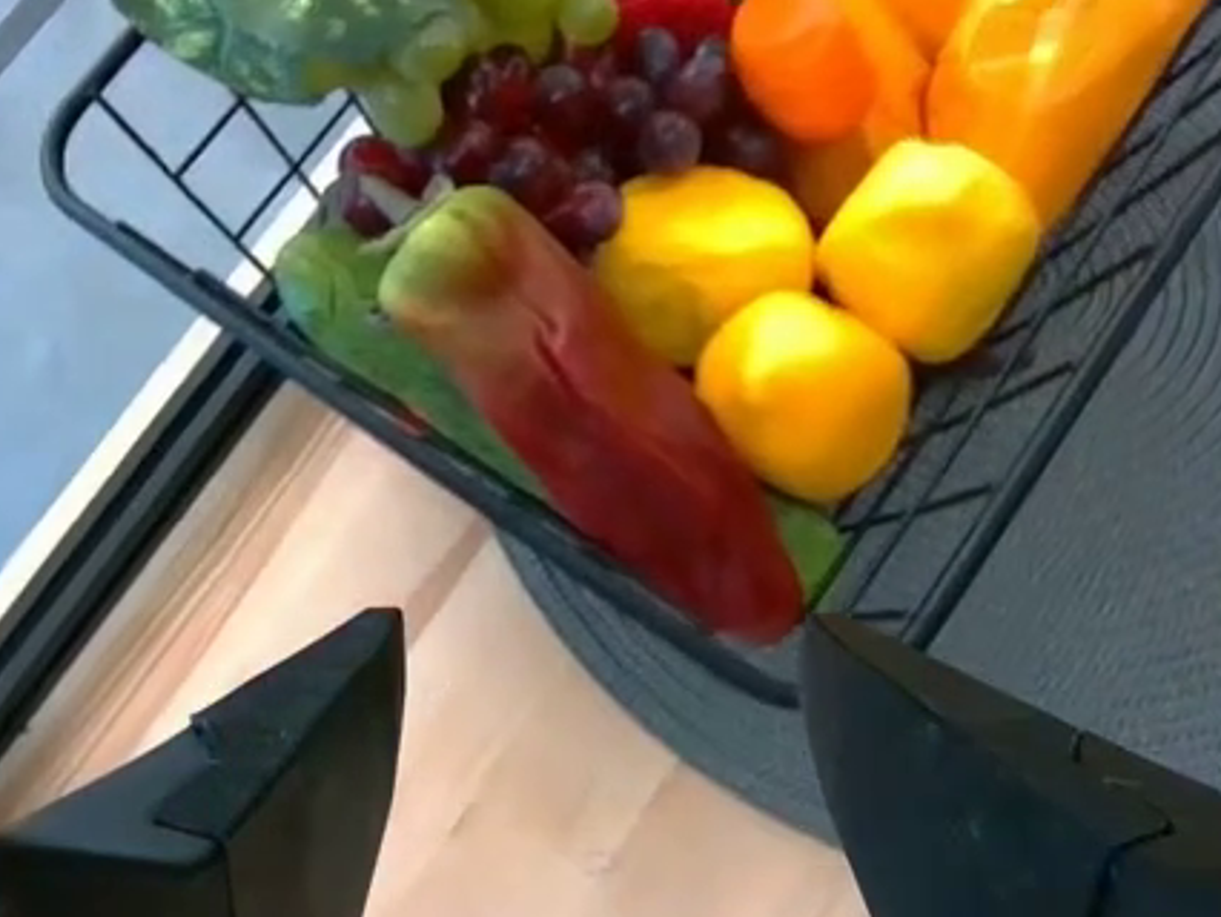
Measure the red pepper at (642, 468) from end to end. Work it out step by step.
Real span ≈ 12.5 cm
Edges: (418, 218), (787, 630)
Span in the image = √((787 − 418)² + (630 − 218)²) = 553 px
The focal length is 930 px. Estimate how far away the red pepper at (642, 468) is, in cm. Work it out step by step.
Depth = focal length × real span / span in the image = 930 × 12.5 / 553 = 21.0 cm
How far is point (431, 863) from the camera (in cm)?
28.1
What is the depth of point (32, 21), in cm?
153.2
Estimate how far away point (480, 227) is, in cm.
19.4
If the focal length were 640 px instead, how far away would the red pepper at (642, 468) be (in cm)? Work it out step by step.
Depth = focal length × real span / span in the image = 640 × 12.5 / 553 = 14.5 cm
